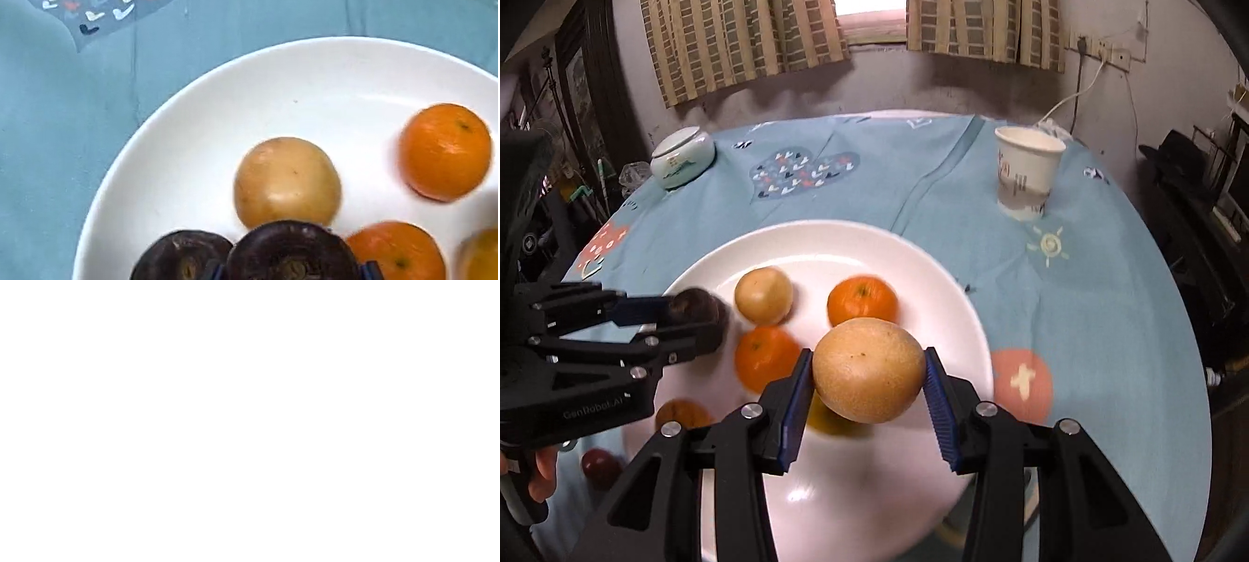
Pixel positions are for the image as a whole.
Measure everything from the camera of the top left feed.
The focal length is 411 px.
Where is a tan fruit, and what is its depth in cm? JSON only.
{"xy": [286, 182], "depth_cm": 16.1}
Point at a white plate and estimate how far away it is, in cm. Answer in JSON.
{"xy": [324, 90], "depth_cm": 21.0}
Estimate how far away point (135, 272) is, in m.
0.14
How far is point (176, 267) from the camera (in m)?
0.15
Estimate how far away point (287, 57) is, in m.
0.20
